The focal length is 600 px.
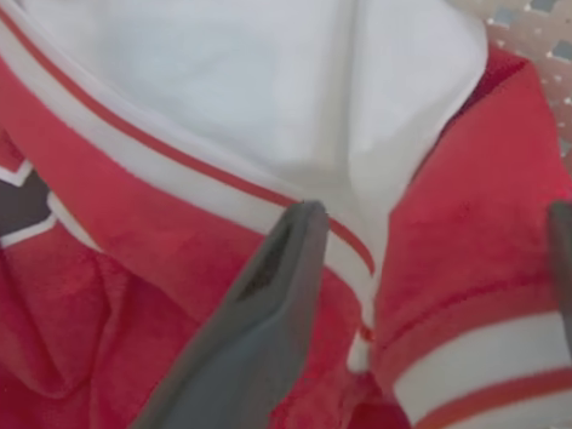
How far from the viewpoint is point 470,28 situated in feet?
0.436

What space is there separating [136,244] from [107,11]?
0.055 metres

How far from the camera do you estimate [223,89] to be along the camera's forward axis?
149 millimetres

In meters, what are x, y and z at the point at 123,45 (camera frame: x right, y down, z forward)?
(-0.036, -0.039, 0.148)

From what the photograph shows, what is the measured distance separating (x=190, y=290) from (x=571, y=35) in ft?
0.354

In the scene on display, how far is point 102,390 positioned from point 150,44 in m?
0.094

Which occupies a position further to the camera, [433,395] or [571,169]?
[571,169]

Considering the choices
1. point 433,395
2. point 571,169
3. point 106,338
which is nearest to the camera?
point 433,395

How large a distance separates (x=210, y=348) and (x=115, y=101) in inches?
3.56

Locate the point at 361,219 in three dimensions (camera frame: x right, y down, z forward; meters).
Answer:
(0.018, 0.001, 0.142)

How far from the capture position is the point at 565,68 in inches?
4.89

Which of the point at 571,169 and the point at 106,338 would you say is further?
the point at 106,338

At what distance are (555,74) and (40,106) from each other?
0.404 feet

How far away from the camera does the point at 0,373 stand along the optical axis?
181 millimetres

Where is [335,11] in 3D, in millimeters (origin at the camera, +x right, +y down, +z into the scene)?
(11, -49, 143)

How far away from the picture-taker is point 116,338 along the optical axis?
0.181 m

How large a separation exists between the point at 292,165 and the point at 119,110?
4.2 cm

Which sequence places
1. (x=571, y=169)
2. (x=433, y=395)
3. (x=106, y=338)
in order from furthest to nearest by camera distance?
(x=106, y=338) → (x=571, y=169) → (x=433, y=395)

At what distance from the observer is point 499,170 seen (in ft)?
0.373

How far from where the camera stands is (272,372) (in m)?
0.084

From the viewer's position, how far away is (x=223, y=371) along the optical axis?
3.01 inches

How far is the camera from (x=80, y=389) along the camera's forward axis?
187mm
